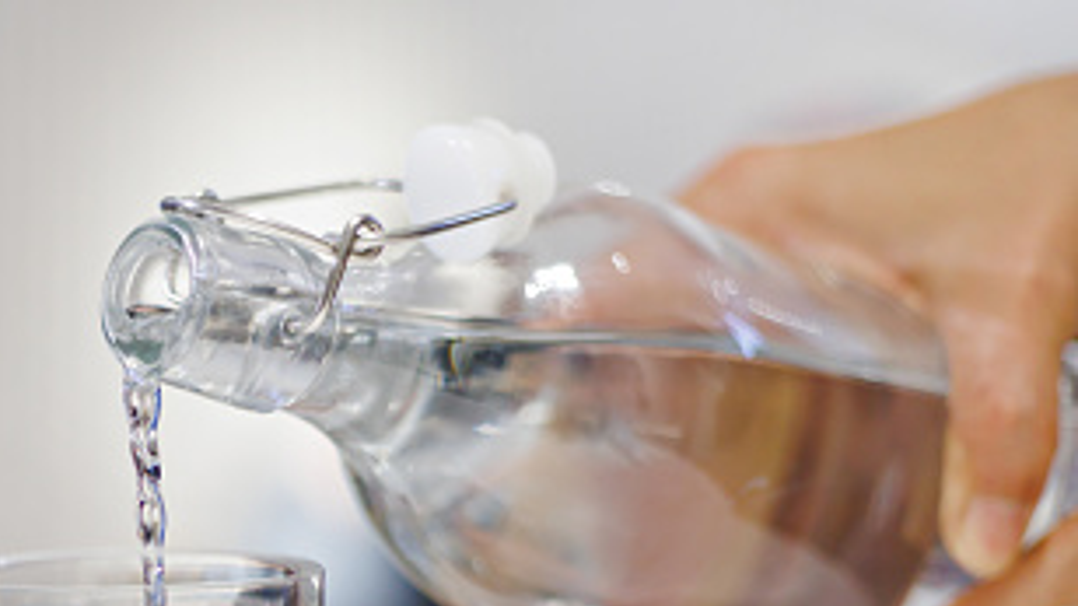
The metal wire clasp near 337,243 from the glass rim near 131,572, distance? 9.8 cm.
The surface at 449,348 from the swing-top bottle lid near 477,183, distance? 5.8 cm.
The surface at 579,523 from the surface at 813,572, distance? 6.3 cm.
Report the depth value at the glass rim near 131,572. 60.6 cm.
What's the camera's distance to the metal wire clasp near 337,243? 66.3 cm.
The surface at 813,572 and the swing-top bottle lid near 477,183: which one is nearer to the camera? The swing-top bottle lid near 477,183.
